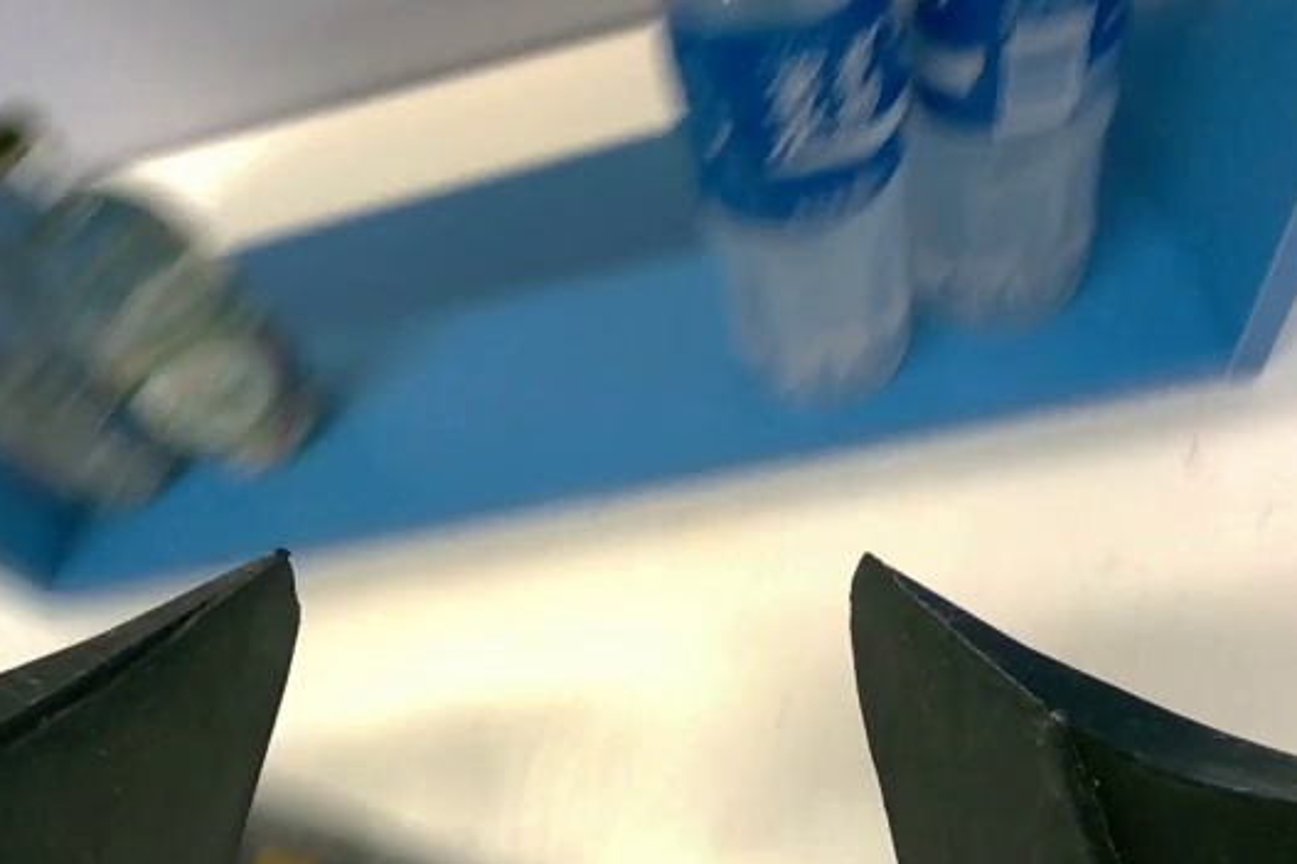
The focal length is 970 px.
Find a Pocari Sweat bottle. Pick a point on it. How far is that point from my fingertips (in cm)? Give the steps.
Where the fingertips would meet: at (568, 588), depth ≈ 14.9 cm
Pocari Sweat bottle: at (788, 6), depth ≈ 23.6 cm
Ahead = object depth - fingertip depth = 23.6 - 14.9 = 8.7 cm
Right of the fingertips ≈ 5.1 cm
Down from the fingertips ≈ -13.2 cm
Straight-line distance = √(ahead² + right² + down²) = √(8.7² + 5.1² + (-13.2)²) = 16.6 cm
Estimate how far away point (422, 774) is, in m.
0.35
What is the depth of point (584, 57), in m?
0.54
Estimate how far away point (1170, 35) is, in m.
0.33
